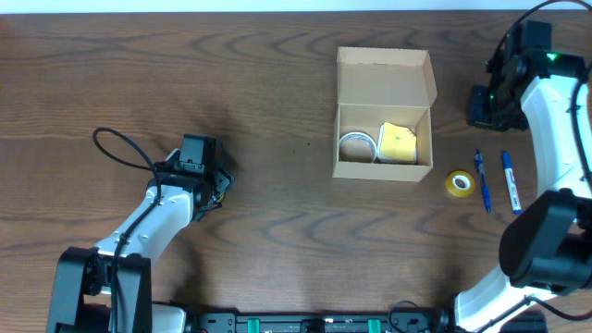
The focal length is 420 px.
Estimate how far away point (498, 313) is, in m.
0.589
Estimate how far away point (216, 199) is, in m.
0.820
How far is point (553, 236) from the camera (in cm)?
44.5
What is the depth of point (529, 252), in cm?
46.1
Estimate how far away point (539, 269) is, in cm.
47.1
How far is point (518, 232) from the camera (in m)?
0.488
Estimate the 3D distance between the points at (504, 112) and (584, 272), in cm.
29.2
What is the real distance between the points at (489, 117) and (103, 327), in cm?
65.2
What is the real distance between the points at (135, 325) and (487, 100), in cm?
62.6
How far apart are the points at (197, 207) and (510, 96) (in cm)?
50.3
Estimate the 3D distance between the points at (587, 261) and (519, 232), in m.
0.071
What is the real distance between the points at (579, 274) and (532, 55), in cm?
27.9
